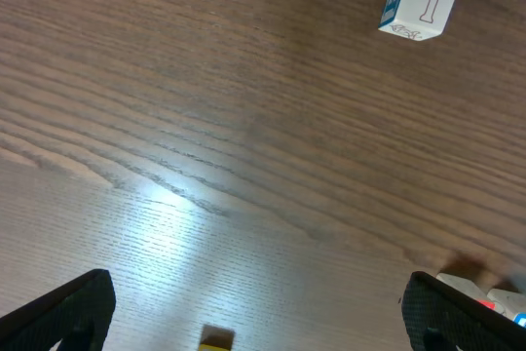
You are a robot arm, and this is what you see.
Q: What movement along the gripper's own three axes takes its tips to the block at (414, 19)?
A: 9.4 centimetres right; 7.4 centimetres up; 13.5 centimetres forward
